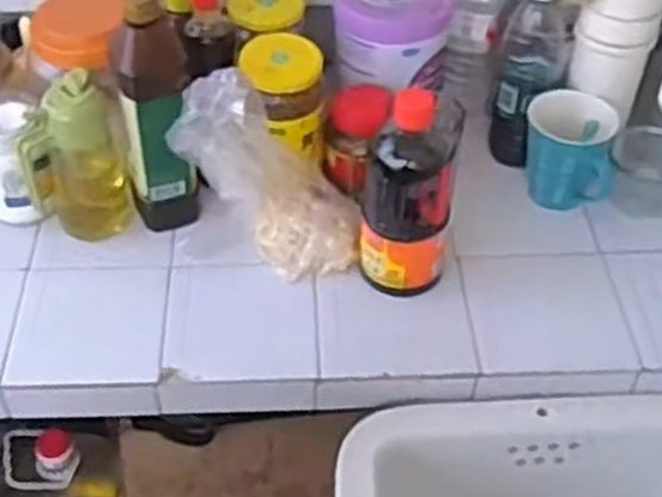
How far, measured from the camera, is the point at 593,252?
3.297ft

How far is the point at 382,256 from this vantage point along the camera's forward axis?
908mm

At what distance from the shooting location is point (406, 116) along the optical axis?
82.6 cm

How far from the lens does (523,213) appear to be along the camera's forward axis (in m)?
1.037

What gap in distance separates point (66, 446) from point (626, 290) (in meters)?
0.727

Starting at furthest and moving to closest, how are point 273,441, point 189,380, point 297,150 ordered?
point 273,441 > point 297,150 > point 189,380

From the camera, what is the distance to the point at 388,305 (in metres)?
0.930

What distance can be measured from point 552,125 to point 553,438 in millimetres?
313

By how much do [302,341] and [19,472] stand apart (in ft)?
1.836

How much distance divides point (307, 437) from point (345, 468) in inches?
15.77

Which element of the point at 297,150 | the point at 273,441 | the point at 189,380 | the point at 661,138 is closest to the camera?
the point at 189,380

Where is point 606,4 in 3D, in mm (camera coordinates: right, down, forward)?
(274, -244, 932)

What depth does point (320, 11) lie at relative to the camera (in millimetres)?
1025

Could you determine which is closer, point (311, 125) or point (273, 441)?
point (311, 125)

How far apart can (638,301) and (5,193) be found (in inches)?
26.16

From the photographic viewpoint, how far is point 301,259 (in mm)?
943

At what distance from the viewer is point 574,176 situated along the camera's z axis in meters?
0.991

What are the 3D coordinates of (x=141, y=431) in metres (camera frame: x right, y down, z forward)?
(-0.254, 0.246, 1.225)

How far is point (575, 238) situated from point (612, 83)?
17.0 centimetres

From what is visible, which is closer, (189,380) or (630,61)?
(189,380)

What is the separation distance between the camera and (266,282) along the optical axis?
94.0cm

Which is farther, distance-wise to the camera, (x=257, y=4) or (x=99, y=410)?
(x=257, y=4)

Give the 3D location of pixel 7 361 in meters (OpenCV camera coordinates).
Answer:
(-0.313, 0.109, 0.874)
